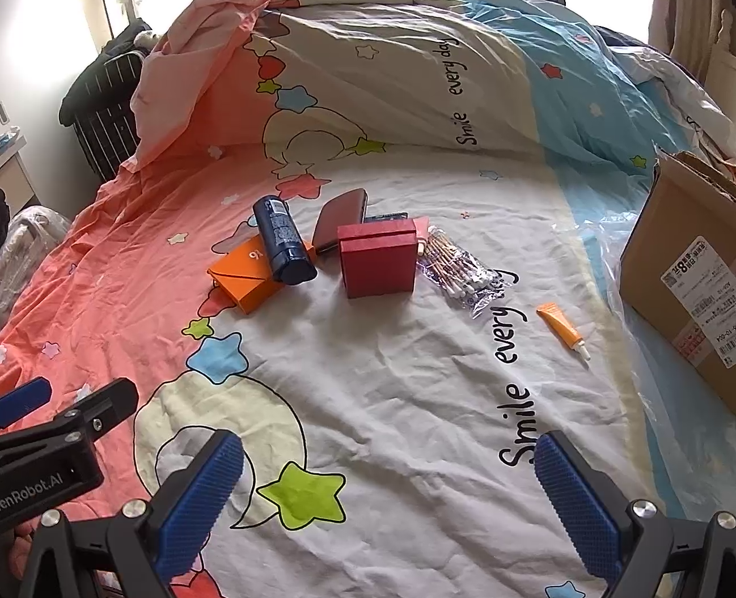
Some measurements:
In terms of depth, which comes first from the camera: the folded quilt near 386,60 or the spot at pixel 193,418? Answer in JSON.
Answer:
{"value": "spot at pixel 193,418"}
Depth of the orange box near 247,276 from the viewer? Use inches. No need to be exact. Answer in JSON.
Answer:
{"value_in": 14}
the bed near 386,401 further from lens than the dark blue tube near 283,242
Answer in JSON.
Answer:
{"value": false}
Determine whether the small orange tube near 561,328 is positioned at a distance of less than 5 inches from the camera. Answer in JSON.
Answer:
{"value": false}
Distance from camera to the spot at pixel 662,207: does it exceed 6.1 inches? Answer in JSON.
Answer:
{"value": true}
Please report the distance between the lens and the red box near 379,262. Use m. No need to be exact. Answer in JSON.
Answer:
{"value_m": 0.31}
